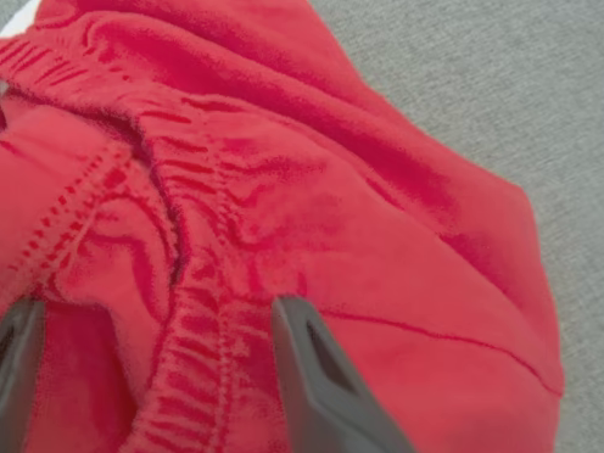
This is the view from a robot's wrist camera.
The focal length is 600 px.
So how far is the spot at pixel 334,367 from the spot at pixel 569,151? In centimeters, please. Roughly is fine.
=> 15 cm.
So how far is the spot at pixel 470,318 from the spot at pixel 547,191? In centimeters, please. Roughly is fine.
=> 8 cm.
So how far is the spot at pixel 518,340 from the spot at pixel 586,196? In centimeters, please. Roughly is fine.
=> 8 cm.
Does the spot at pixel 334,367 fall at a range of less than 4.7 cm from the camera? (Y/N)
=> N.
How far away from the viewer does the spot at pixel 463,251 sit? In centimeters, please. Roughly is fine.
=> 16 cm.
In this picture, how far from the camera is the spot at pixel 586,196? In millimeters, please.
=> 208 mm.
